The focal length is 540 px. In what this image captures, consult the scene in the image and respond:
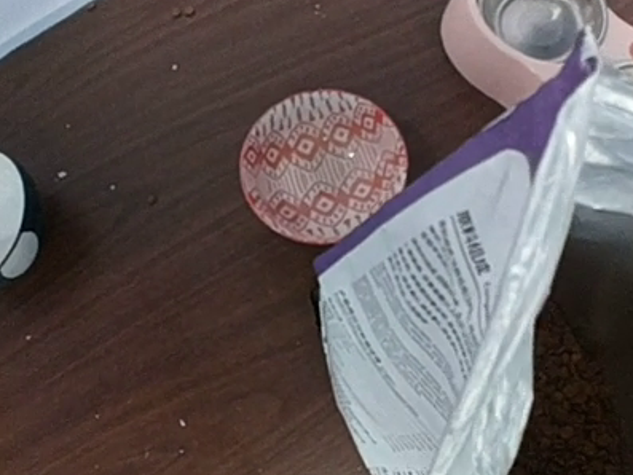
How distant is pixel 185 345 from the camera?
0.395m

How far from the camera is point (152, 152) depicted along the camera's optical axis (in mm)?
443

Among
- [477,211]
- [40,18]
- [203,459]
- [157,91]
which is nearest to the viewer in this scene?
[477,211]

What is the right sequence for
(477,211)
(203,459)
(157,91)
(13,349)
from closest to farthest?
(477,211) → (203,459) → (13,349) → (157,91)

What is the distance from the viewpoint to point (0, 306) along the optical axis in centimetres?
41.1

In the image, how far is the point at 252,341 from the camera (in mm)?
394

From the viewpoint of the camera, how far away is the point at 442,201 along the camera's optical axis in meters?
0.130

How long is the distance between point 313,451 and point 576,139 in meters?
0.330

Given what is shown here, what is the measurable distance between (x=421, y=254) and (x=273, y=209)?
0.851 ft

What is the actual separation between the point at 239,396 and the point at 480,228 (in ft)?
1.011

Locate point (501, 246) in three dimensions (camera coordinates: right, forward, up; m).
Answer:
(0.038, 0.105, -0.002)

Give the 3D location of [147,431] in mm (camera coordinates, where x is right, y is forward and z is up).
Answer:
(-131, 377, -144)

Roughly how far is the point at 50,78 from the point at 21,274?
0.635 ft

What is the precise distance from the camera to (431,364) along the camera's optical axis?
5.24 inches

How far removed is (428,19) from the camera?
0.469 metres

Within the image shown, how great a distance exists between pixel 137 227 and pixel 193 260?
58 mm

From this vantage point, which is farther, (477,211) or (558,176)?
(477,211)

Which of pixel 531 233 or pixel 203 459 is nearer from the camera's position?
pixel 531 233

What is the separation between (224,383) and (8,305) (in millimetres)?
205

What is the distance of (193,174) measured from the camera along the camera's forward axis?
1.425 ft

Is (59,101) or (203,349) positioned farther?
(59,101)

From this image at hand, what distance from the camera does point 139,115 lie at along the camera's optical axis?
45.4 centimetres

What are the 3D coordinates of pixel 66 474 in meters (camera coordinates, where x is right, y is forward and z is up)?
(-0.204, 0.370, -0.183)
